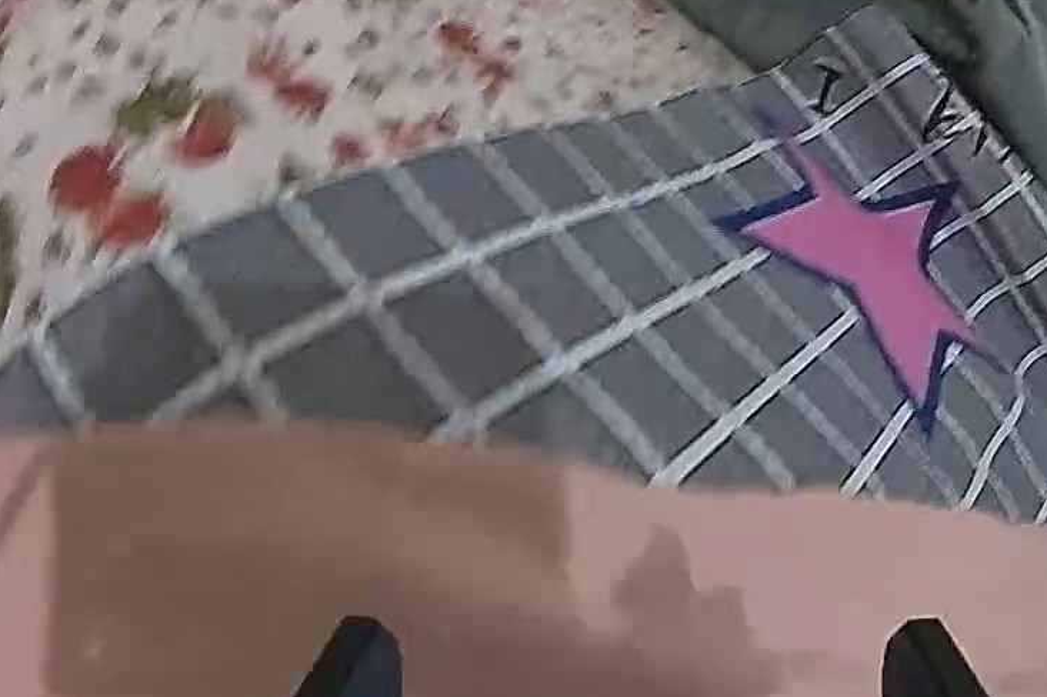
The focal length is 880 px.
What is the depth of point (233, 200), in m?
0.212
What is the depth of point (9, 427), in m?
0.162
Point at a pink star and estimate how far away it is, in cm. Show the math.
Location: (873, 249)
Opposite edges: (783, 152), (977, 344)
Size in pixels = sqrt((977 - 783)^2 + (344 - 152)^2) = 273 px
Actual size: about 13.0 cm
Depth = focal length * actual size / size in pixels = 880 * 13.0 / 273 = 41.9 cm
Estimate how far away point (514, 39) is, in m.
0.354
